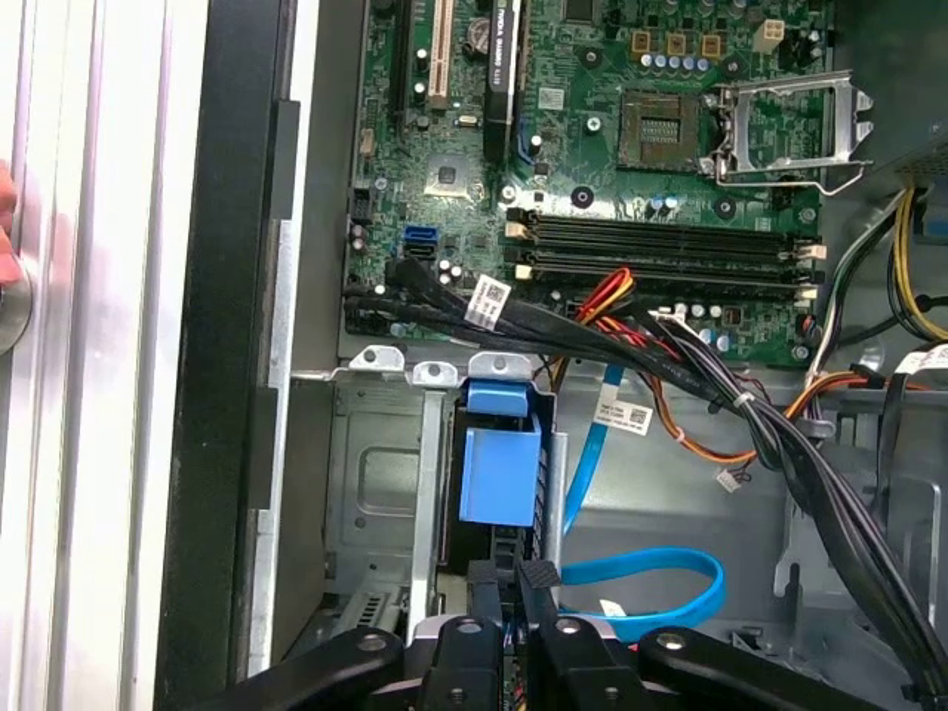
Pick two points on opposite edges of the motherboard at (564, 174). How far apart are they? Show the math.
Actual span ≈ 23.0 cm
Edges: (354, 167), (810, 183)
Span in the image = √((810 − 354)² + (183 − 167)²) = 456 px
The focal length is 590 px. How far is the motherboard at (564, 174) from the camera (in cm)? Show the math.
Depth = focal length × actual span / span in the image = 590 × 23.0 / 456 = 29.8 cm
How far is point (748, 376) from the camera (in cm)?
31.4
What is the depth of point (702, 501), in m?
0.32
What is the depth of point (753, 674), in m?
0.10
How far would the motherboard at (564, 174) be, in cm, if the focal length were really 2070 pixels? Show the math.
Depth = focal length × actual span / span in the image = 2070 × 23.0 / 456 = 104.4 cm
